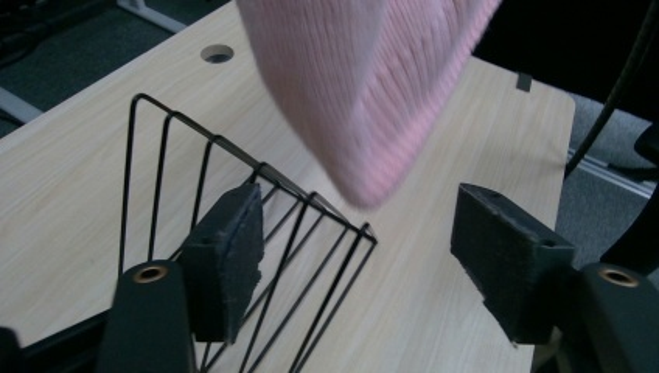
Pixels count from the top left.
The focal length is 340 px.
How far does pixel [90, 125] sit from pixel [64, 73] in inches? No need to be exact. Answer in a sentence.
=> The real-world distance between pixel [64, 73] and pixel [90, 125] is approximately 52 in.
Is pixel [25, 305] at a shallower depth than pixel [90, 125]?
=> Yes.
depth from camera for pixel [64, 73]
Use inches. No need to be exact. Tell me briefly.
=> Looking through the camera, pixel [64, 73] is about 55 in away.
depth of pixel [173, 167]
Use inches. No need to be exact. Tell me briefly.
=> The picture puts pixel [173, 167] at a depth of 15 in.
